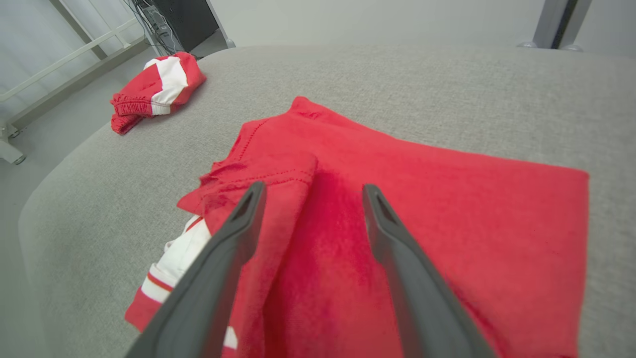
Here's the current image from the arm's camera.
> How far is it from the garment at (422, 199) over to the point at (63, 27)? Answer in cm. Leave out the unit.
291.8
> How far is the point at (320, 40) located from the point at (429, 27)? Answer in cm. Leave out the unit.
30.8
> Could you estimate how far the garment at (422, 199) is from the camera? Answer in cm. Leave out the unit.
12.1
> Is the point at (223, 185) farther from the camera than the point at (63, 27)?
no
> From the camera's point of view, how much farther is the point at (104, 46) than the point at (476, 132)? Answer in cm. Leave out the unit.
187.0
